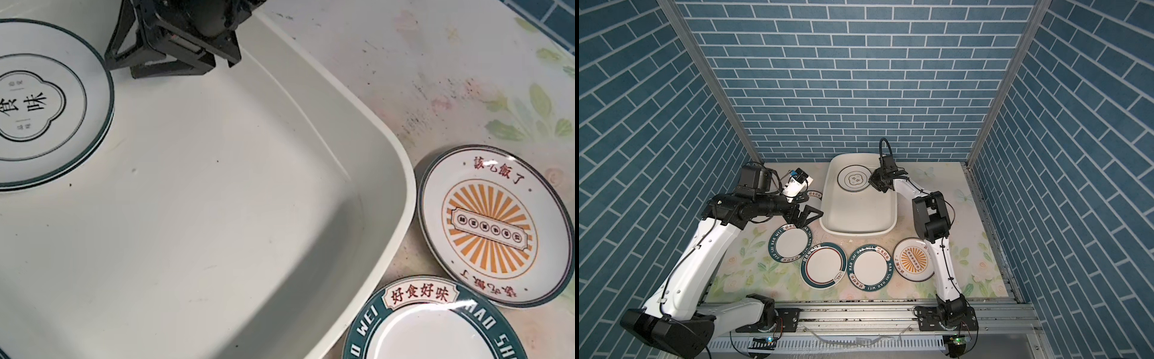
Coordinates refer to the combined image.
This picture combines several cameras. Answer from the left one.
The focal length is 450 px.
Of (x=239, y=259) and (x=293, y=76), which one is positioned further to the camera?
(x=293, y=76)

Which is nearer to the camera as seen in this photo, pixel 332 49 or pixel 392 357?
pixel 392 357

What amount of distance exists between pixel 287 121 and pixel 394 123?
0.147 metres

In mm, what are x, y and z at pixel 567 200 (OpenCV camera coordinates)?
(336, 27, 539)

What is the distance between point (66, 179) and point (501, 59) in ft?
1.844

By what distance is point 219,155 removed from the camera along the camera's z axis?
0.462 meters

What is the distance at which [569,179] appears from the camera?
55.5cm

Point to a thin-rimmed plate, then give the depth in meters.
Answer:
[5, 105], 0.435 meters

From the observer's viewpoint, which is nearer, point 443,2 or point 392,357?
point 392,357

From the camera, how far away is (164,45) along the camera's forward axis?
0.357m

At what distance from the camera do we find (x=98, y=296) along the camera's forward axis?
1.220ft

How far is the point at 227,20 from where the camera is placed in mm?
357

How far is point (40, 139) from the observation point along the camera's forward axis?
0.423 metres

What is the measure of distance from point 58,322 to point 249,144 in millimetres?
234

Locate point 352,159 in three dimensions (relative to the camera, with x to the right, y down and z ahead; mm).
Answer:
(63, -15, 437)

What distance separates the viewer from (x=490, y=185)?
0.522 m

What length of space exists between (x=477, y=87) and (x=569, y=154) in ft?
0.458

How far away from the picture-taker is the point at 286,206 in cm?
45.0
